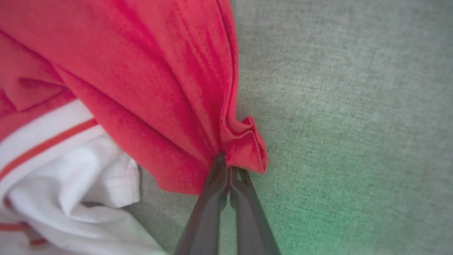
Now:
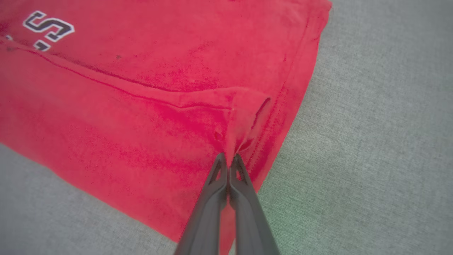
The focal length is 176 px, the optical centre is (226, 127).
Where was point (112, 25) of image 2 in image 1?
out of view
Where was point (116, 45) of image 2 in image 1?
out of view
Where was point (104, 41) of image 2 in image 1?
out of view
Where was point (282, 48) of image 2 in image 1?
out of view
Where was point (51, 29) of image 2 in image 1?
out of view
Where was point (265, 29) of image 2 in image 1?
out of view
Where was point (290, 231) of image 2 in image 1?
[293, 56]
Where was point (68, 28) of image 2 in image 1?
out of view
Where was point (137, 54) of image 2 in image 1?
out of view
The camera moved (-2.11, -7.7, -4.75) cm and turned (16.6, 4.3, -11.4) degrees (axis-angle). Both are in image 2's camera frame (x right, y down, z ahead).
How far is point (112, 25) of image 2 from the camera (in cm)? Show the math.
Same point in image 1: out of view, so can't triangulate
Depth ≈ 15.8 cm
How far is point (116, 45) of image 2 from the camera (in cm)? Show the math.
Same point in image 1: out of view, so can't triangulate
Depth ≈ 15.4 cm
